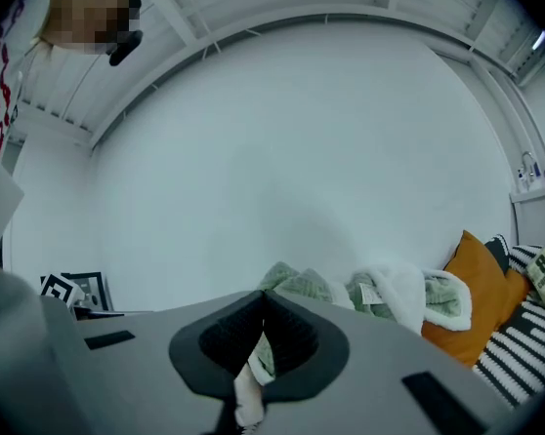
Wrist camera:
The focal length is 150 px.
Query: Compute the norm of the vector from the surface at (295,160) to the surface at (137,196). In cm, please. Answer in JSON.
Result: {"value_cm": 109.2}
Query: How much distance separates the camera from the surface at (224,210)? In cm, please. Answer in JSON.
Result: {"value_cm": 65.6}
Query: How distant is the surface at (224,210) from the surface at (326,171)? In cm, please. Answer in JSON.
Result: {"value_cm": 47.9}
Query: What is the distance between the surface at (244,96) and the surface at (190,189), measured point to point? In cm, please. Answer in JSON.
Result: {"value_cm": 63.2}
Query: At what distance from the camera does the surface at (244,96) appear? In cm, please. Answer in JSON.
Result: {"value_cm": 71.6}
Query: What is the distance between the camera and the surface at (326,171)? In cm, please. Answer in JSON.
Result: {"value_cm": 57.7}
